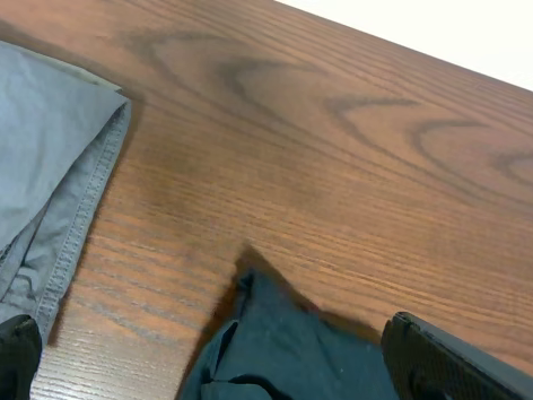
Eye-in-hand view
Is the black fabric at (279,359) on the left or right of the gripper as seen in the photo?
My answer: right.
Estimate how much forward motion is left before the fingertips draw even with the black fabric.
5.6 in from the fingertips.
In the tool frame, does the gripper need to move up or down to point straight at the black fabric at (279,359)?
It's down in the gripper's frame.
